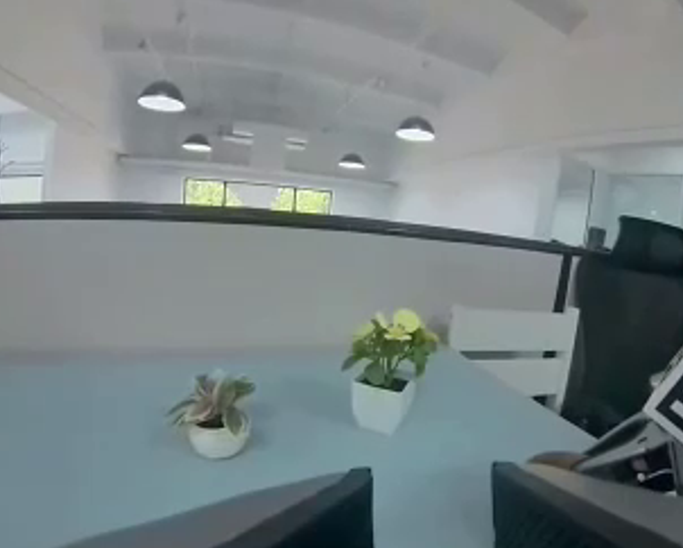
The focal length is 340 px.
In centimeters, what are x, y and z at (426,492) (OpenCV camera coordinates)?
(7.6, 22.2, 30.0)

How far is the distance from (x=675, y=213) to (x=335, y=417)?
472.9cm

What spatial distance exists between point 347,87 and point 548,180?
3.12 meters

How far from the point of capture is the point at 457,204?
480.2 centimetres

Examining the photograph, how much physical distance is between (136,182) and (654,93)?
21.643 ft

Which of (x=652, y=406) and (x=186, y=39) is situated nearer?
(x=652, y=406)

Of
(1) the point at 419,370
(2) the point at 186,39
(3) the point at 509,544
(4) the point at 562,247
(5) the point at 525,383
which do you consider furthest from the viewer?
(2) the point at 186,39

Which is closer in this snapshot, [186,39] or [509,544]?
[509,544]

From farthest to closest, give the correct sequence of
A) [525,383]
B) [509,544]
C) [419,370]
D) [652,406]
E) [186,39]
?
1. [186,39]
2. [525,383]
3. [419,370]
4. [652,406]
5. [509,544]

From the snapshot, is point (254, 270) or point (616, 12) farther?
point (616, 12)

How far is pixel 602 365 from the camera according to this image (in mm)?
815

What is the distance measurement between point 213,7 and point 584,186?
4.99 m

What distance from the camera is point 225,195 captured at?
17.302ft

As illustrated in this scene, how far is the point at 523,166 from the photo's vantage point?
370.3 cm

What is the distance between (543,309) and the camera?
0.88 meters

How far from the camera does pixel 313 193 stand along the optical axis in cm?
549.0

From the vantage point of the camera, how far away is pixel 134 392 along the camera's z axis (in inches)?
18.41

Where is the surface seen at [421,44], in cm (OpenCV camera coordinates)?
(84.6, -284.4, 370.1)

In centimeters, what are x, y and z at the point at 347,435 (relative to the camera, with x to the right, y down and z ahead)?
(0.1, 19.9, 40.1)

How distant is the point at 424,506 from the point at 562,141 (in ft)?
13.11

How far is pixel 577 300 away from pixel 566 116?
10.683 feet

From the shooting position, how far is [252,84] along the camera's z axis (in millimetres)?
4764

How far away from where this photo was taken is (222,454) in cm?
33.7
